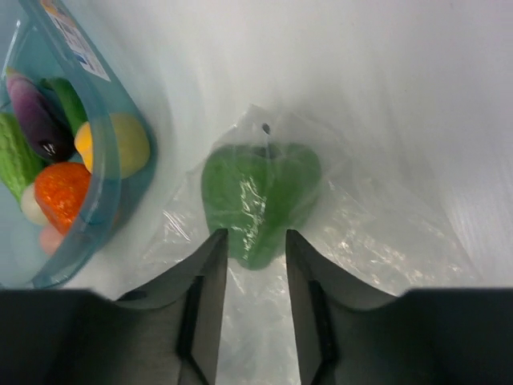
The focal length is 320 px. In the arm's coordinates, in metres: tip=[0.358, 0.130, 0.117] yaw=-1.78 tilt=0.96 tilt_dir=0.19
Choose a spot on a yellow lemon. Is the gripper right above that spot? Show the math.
Yellow lemon: pixel (129, 130)
Spot straight below the gripper: (322, 219)
Gap right in the image ≈ -0.163 m
Gap up in the image ≈ 0.077 m
Image right, in the arm's axes = (cos(yaw), sin(yaw)) = (cos(-1.78), sin(-1.78)) = (-0.208, -0.978)
Image up, in the arm's axes = (-sin(yaw), cos(yaw)) = (0.978, -0.208)
Move = gap right × image right + gap up × image up = -0.163 × (-0.208, -0.978) + 0.077 × (0.978, -0.208) = (0.109, 0.143) m
New position = tip + move = (0.358, 0.130) + (0.109, 0.143) = (0.467, 0.273) m
Length of the move = √(0.109² + 0.143²) = 0.180 m
Lined up (within 0.02 m)? 0.180 ≥ 0.02, so no
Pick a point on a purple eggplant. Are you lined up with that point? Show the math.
Purple eggplant: pixel (46, 131)
Spot straight below the gripper: (322, 219)
Gap right in the image ≈ -0.282 m
Gap up in the image ≈ 0.085 m
Image right, in the arm's axes = (cos(yaw), sin(yaw)) = (cos(-1.78), sin(-1.78)) = (-0.208, -0.978)
Image up, in the arm's axes = (-sin(yaw), cos(yaw)) = (0.978, -0.208)
Move = gap right × image right + gap up × image up = -0.282 × (-0.208, -0.978) + 0.085 × (0.978, -0.208) = (0.142, 0.258) m
New position = tip + move = (0.358, 0.130) + (0.142, 0.258) = (0.500, 0.388) m
Length of the move = √(0.142² + 0.258²) = 0.294 m
Lined up (within 0.02 m)? 0.294 ≥ 0.02, so no
